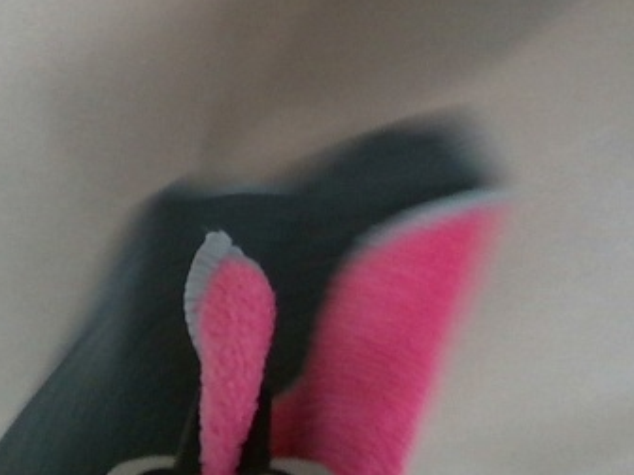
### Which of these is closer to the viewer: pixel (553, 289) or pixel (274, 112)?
Going with pixel (274, 112).

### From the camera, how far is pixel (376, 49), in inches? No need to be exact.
It's roughly 11in from the lens.

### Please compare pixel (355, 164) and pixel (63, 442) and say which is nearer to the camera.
Should be pixel (63, 442).

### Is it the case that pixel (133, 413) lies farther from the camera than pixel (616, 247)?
no

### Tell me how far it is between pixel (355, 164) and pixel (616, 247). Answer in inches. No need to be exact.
Roughly 5in in a straight line.

